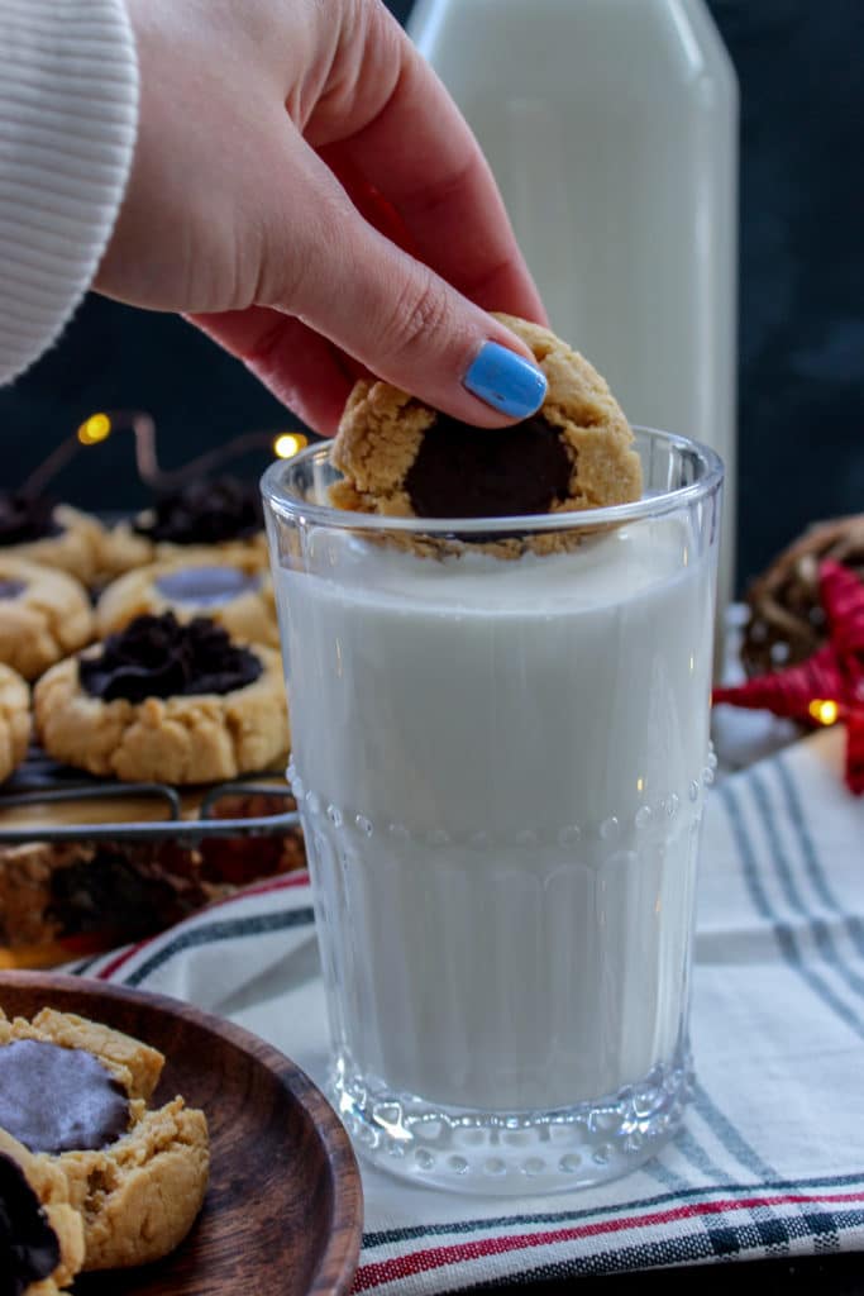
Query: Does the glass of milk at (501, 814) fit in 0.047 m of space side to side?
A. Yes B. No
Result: B
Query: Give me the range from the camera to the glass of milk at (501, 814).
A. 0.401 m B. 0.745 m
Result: A
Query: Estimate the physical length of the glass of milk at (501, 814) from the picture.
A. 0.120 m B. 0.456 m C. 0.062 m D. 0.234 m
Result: A
